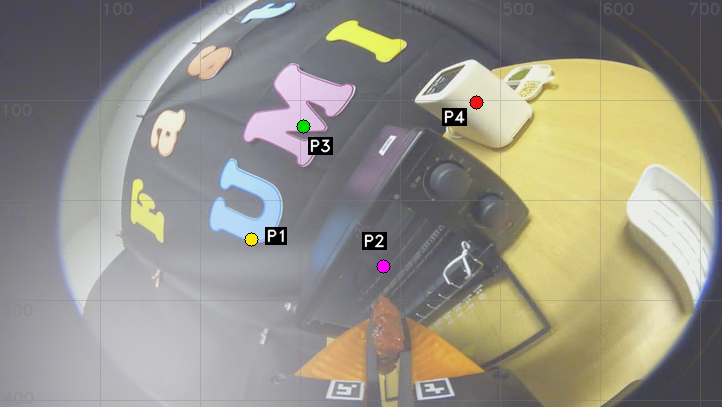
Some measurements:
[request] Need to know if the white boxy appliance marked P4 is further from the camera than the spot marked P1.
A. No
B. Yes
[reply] A. No
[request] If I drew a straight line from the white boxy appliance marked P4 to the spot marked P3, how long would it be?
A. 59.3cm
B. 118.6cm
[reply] A. 59.3cm
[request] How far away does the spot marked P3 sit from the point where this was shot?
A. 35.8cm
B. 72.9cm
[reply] B. 72.9cm
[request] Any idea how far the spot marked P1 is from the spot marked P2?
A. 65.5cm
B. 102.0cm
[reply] A. 65.5cm
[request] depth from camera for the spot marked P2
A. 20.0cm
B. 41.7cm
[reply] B. 41.7cm
